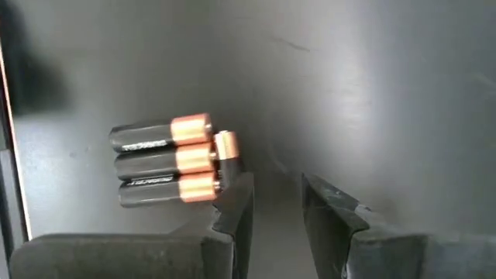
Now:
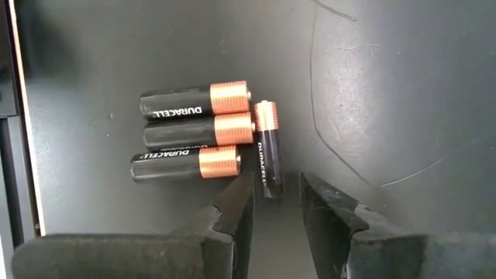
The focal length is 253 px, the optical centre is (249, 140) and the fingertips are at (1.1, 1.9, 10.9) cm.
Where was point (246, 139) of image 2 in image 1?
[208, 167]
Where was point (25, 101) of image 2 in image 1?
[14, 136]
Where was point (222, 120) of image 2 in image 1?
[184, 151]
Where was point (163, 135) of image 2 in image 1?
[132, 166]
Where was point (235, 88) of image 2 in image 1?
[194, 122]
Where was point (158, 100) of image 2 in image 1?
[125, 135]
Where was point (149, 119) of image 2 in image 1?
[119, 152]
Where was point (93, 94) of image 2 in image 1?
[73, 128]
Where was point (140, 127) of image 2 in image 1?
[112, 159]
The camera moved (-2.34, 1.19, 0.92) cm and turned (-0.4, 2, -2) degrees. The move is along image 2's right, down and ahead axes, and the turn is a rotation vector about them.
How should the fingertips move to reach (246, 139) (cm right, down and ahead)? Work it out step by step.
Same point in image 1: (208, 167)
Lens distortion: small
With the camera's turn undone = (208, 167) rotated by (0.4, -2, 2) degrees = (198, 164)
Parallax in x = 198 − 246 = -48 px
Pixels from centre = 198 − 249 = -51 px
Depth = (focal length × move right − pixels from centre × move ahead) / parallax = (253 × (-2.34) − (-51) × 0.92) / (-48) = (-592.02 − (-46.92)) / (-48) = -545.1 / (-48) = 11.4 cm
Right of the camera = (x − centre x) × depth / focal length = (246 − 249) × 11.4 / 253 = -0.1 cm
Down from the camera = (y − centre y) × depth / focal length = (139 − 140) × 11.4 / 253 = 0.0 cm
Offset = (right, down, depth) − fingertips = (-0.1, 0.0, 11.4) − (1.1, 1.9, 10.9) = (-1.2, -1.9, 0.5) cm
Would closing now pinch that exact spot? maybe
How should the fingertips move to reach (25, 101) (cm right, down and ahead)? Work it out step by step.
Same point in image 1: (14, 136)
Lens distortion: small
With the camera's turn undone = (14, 136) rotated by (0.4, -2, 2) degrees = (-3, 125)
Parallax in x = -3 − 25 = -28 px
Pixels from centre = -3 − 249 = -252 px
Depth = (focal length × move right − pixels from centre × move ahead) / parallax = (253 × (-2.34) − (-252) × 0.92) / (-28) = (-592.02 − (-231.84)) / (-28) = -360.18 / (-28) = 12.9 cm
Right of the camera ≈ -11.6 cm
Down from the camera ≈ -2.0 cm
Offset = (right, down, depth) − fingertips = (-11.6, -2.0, 12.9) − (1.1, 1.9, 10.9) = (-12.7, -3.9, 2.0) cm
Would closing now pinch that exact spot? no
